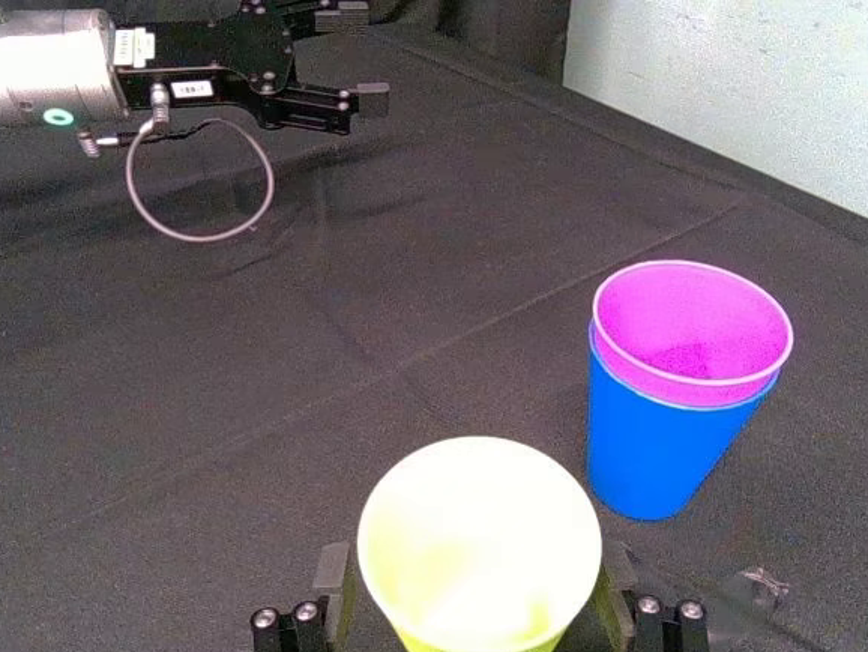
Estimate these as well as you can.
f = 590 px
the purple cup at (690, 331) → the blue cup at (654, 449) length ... 57 mm
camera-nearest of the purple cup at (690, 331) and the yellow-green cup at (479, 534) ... The yellow-green cup
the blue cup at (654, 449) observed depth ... 206 mm
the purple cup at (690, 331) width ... 62 mm
